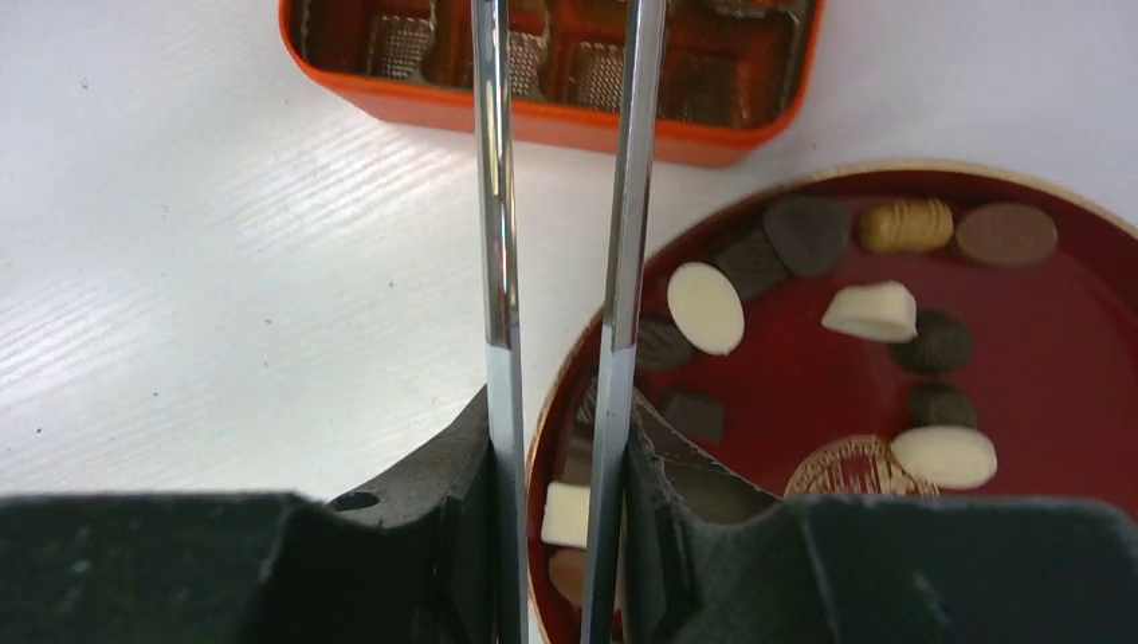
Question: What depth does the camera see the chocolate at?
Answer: 0.239 meters, roughly.

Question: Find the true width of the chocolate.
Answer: About 0.028 meters.

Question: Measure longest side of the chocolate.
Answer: 0.040 meters end to end.

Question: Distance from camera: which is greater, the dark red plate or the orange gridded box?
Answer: Looks like the dark red plate.

